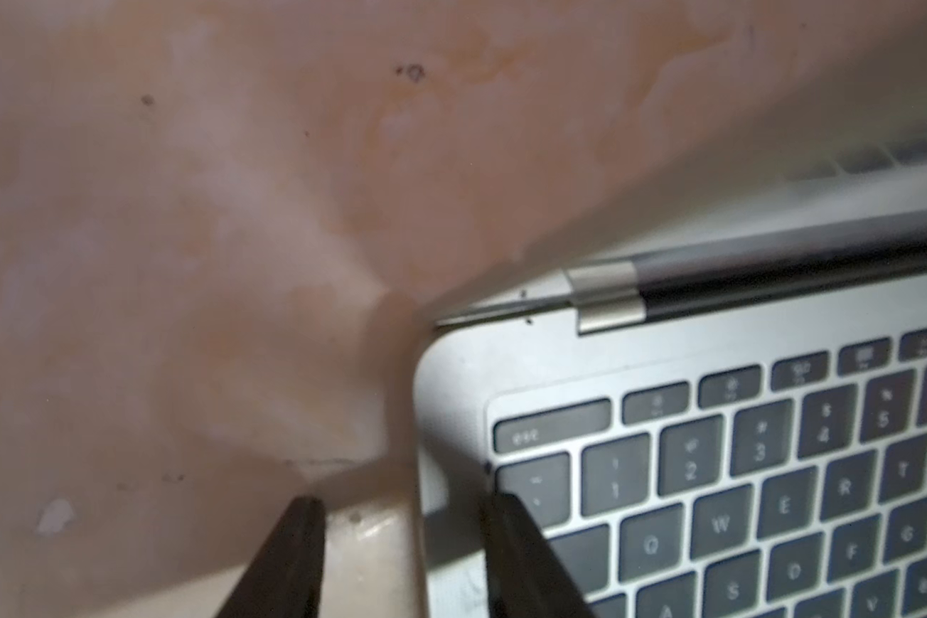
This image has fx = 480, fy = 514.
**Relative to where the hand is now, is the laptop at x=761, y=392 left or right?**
right

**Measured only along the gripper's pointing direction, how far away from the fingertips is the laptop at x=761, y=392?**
21 millimetres

